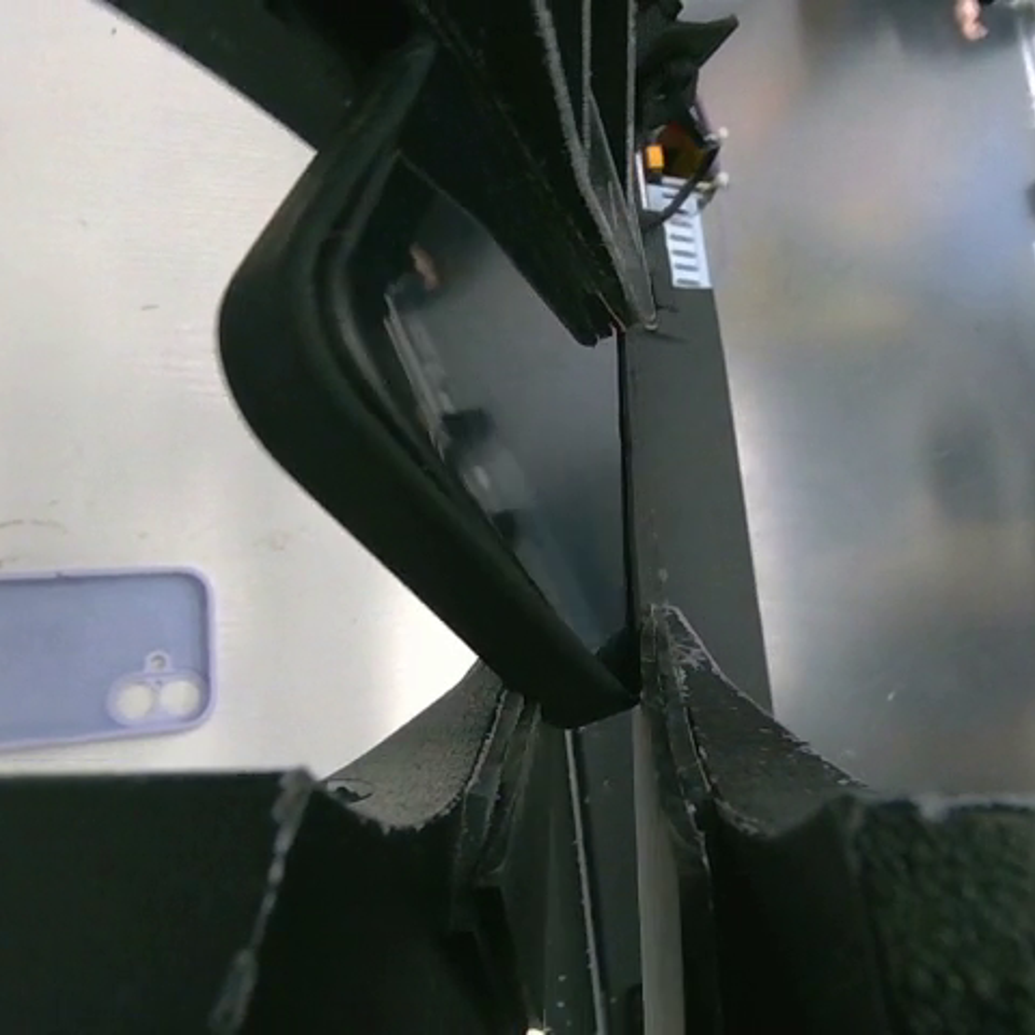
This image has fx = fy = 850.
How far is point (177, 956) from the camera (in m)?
0.030
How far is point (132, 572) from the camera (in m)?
0.383
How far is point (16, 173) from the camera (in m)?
0.406
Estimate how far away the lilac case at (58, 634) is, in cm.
37.4
